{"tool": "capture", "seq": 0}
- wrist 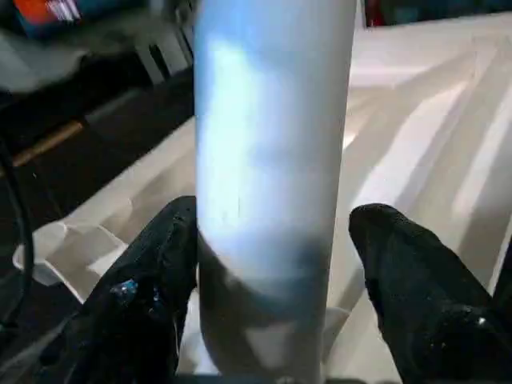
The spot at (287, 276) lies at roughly 8.2cm from the camera.
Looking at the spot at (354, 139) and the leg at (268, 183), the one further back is the spot at (354, 139).
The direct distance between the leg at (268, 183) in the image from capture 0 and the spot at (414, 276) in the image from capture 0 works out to 3.9cm.
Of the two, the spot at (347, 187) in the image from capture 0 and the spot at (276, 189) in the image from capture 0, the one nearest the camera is the spot at (276, 189) in the image from capture 0.
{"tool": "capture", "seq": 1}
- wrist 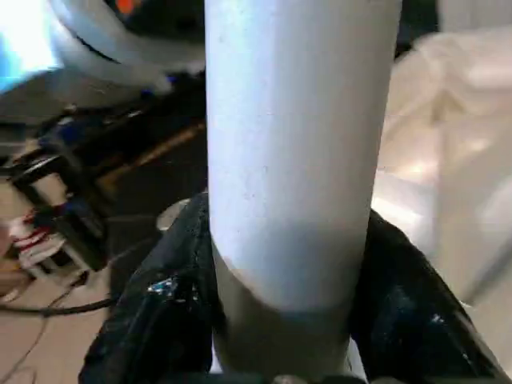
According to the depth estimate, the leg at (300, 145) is 6.4cm from the camera.
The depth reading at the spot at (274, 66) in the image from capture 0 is 7.1cm.
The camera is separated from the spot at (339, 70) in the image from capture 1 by 6.0cm.
